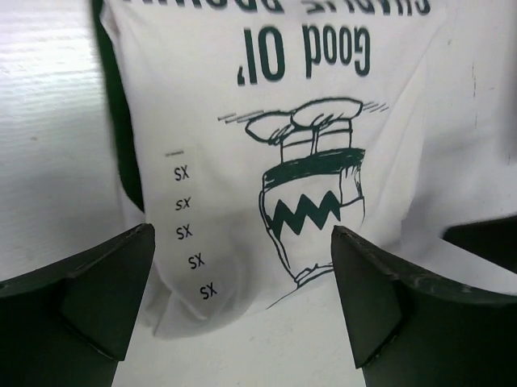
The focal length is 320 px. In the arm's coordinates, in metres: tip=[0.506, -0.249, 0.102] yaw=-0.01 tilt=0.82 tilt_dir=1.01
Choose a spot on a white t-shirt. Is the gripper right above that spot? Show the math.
White t-shirt: at (277, 109)
Going straight down, the gripper lands at: (210, 212)
Offset right in the picture: about 0.038 m
Offset up in the picture: about 0.058 m
Picture right, in the arm's axes = (cos(yaw), sin(yaw)) = (cos(-0.01), sin(-0.01)) = (1.000, -0.010)
Picture up, in the arm's axes = (-sin(yaw), cos(yaw)) = (0.010, 1.000)
Move = offset right * picture right + offset up * picture up = 0.038 * (1.000, -0.010) + 0.058 * (0.010, 1.000) = (0.039, 0.058) m
Goal = tip + move = (0.506, -0.249) + (0.039, 0.058) = (0.545, -0.191) m
Length of the move = sqrt(0.039^2 + 0.058^2) = 0.070 m
Lined up (within 0.02 m)? 0.070 >= 0.02, so no
